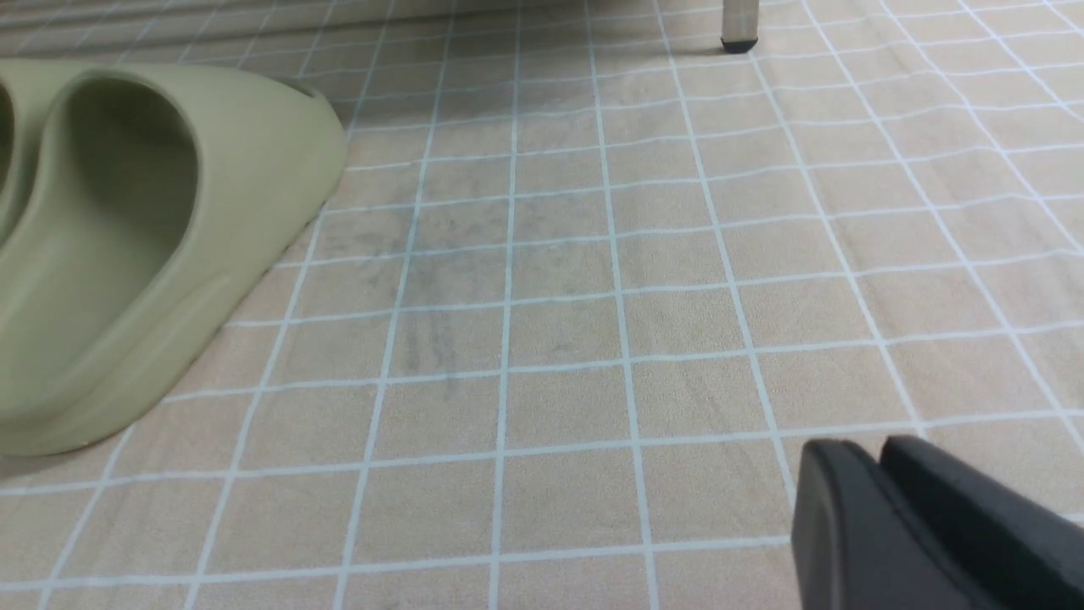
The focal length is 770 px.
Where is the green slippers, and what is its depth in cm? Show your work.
Pixel: (127, 237)
Opposite edges: (36, 171), (221, 325)
Size in the image = √((221 − 36)² + (325 − 171)²) = 241 px
True size ≈ 11.7 cm
Depth = focal length × true size / size in the image = 770 × 11.7 / 241 = 37.4 cm
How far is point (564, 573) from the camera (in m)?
0.24
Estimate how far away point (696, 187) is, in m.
0.39
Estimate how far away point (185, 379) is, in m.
0.33
